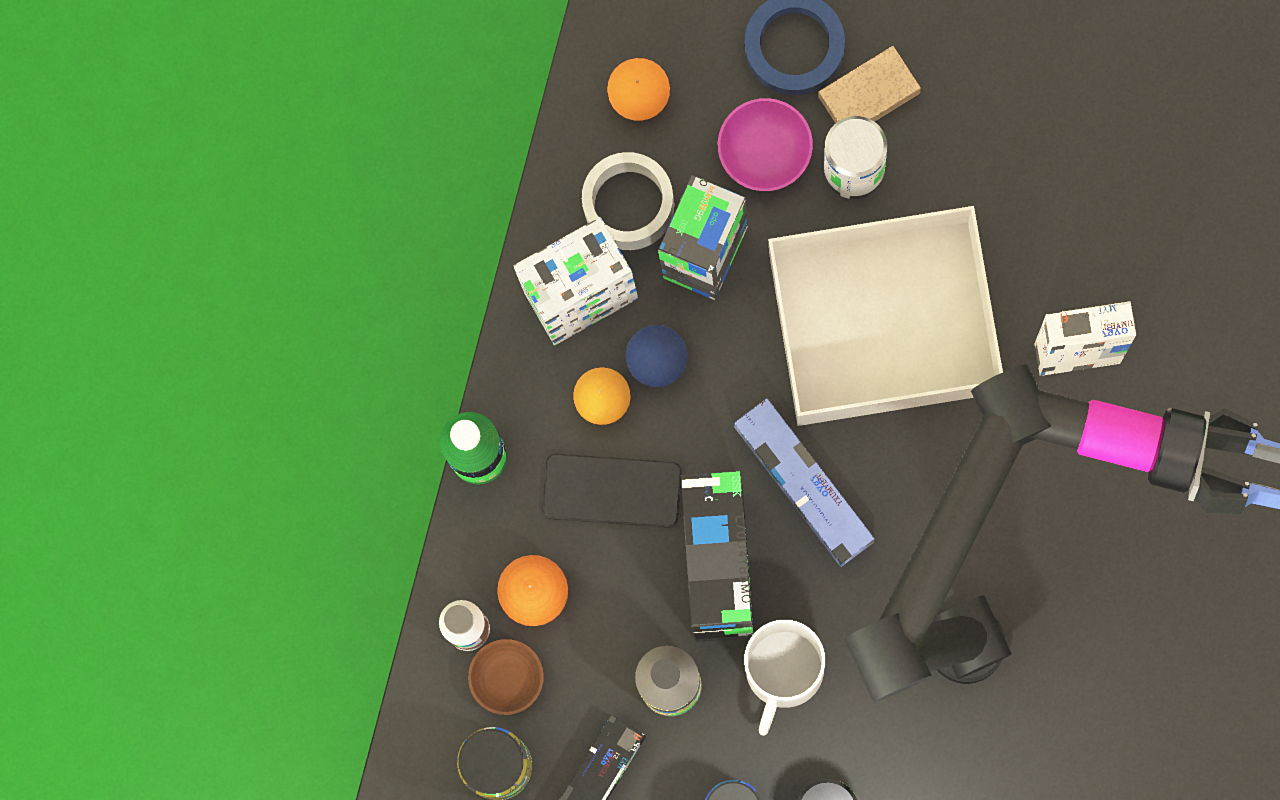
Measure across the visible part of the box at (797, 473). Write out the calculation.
Real span ≈ 19.1 cm
Endpoints: (749, 411), (858, 553)
Span in the image = √((858 - 749)² + (553 - 411)²) = 179 px
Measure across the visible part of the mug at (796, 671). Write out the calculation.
Real span ≈ 8.2 cm
Endpoints: (749, 682), (824, 665)
Span in the image = √((824 - 749)² + (682 - 665)²) = 77 px
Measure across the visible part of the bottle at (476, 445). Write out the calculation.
Real span ≈ 6.1 cm
Endpoints: (449, 464), (497, 432)
Span in the image = √((497 - 449)² + (464 - 432)²) = 58 px
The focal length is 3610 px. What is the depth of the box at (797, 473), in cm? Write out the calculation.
Depth = focal length × real span / span in the image = 3610 × 19.1 / 179 = 385.2 cm
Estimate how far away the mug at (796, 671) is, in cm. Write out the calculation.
Depth = focal length × real span / span in the image = 3610 × 8.2 / 77 = 384.4 cm
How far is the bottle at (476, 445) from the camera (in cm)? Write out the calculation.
Depth = focal length × real span / span in the image = 3610 × 6.1 / 58 = 379.7 cm
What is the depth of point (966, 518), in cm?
350.0
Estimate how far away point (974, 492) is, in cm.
350.6
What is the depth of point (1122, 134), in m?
3.932
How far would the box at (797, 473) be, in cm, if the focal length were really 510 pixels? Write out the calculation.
Depth = focal length × real span / span in the image = 510 × 19.1 / 179 = 54.4 cm
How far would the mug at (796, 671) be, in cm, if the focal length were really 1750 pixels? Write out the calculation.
Depth = focal length × real span / span in the image = 1750 × 8.2 / 77 = 186.4 cm
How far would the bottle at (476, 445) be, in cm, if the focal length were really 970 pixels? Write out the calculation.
Depth = focal length × real span / span in the image = 970 × 6.1 / 58 = 102.0 cm
